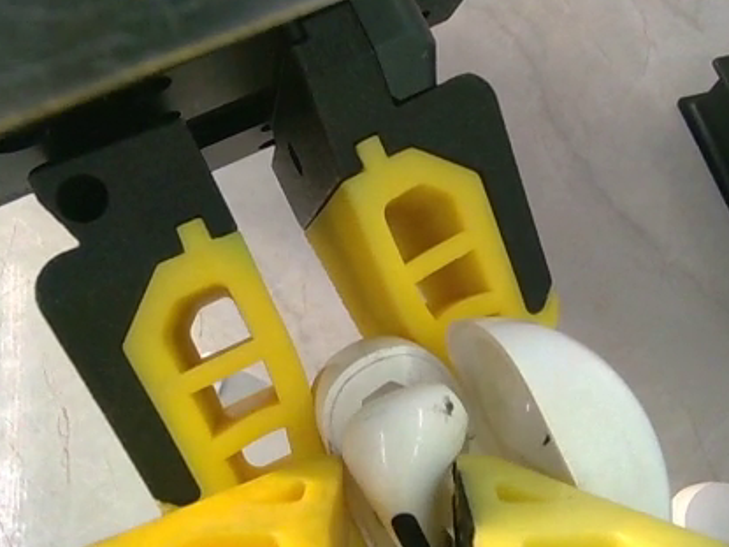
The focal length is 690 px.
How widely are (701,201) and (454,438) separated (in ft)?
1.118

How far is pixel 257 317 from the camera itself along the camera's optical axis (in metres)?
0.091

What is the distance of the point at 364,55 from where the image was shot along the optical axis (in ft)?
0.291

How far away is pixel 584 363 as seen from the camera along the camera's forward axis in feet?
0.285

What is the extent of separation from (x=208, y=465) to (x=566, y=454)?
0.154ft

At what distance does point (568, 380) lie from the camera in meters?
0.085

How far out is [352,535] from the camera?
10.1 centimetres

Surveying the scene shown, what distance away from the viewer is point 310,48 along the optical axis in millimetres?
86

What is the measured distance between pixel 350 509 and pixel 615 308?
0.934ft

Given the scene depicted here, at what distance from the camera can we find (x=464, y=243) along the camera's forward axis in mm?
99

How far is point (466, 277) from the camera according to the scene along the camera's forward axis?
0.103m

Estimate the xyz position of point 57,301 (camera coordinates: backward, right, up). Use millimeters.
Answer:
(-84, -37, -3)

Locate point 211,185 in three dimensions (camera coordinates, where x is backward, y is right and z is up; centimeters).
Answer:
(-8.7, -1.9, 1.1)

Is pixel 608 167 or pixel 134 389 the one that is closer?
pixel 134 389

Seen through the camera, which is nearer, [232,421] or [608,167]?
[232,421]

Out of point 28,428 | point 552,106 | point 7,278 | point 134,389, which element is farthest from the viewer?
point 552,106

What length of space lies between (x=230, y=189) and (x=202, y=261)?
274 mm
